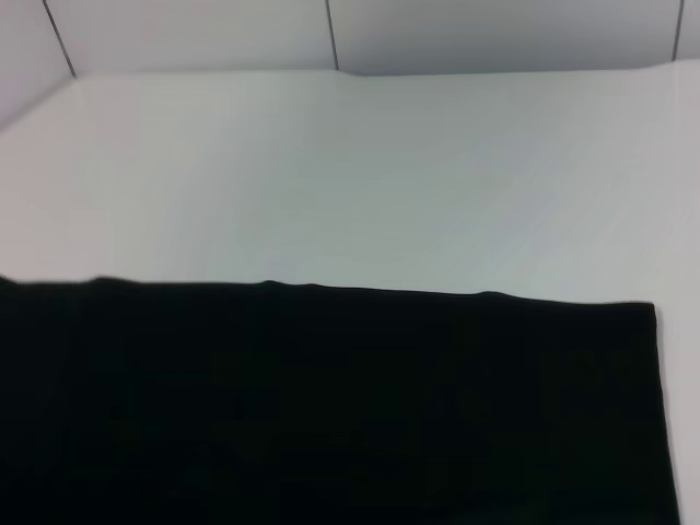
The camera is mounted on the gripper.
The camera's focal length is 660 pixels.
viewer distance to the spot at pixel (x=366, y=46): 33 in
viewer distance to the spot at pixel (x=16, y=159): 32 in
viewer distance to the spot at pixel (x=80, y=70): 37 in
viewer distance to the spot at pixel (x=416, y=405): 16 in
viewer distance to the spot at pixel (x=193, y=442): 16 in
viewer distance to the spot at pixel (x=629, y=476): 14 in
